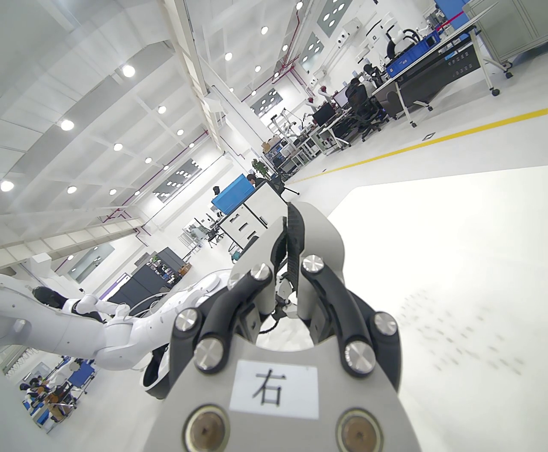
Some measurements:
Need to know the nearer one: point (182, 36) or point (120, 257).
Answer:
Point (182, 36)
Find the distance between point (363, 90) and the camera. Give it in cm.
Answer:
425 centimeters
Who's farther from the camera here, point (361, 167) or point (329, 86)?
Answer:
Point (329, 86)
